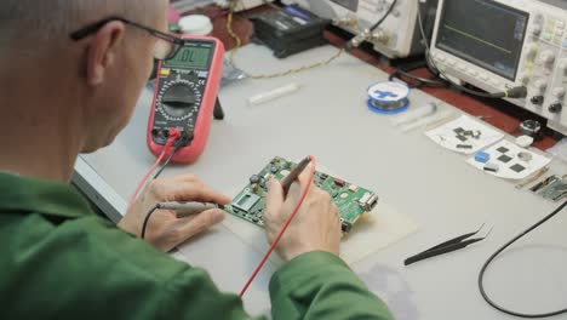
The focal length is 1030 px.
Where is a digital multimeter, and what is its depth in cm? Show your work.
Position in the image: (187, 97)
Opposite edges: (171, 160), (204, 36)
Size in the image = √((204 - 171)² + (160 - 36)²) = 128 px
Real size ≈ 18.4 cm
Depth = focal length · real size / size in the image = 1030 · 18.4 / 128 = 148.1 cm
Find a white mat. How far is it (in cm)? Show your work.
Position in the image: (351, 244)
Opposite edges: (233, 232), (417, 229)
Size in the image = √((417 - 233)² + (232 - 229)²) = 184 px
Real size ≈ 23.3 cm
Depth = focal length · real size / size in the image = 1030 · 23.3 / 184 = 130.4 cm
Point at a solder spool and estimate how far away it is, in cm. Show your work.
Position in the image: (388, 97)
Opposite edges: (368, 98), (407, 97)
Size in the image = √((407 - 368)² + (98 - 97)²) = 39 px
Real size ≈ 5.9 cm
Depth = focal length · real size / size in the image = 1030 · 5.9 / 39 = 155.8 cm
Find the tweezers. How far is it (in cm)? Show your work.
Position in the image: (447, 246)
Opposite edges: (404, 263), (491, 230)
Size in the image = √((491 - 404)² + (263 - 230)²) = 93 px
Real size ≈ 11.6 cm
Depth = focal length · real size / size in the image = 1030 · 11.6 / 93 = 128.5 cm
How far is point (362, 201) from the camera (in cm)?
130.3
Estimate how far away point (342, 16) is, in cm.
177.9
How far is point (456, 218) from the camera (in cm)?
132.2
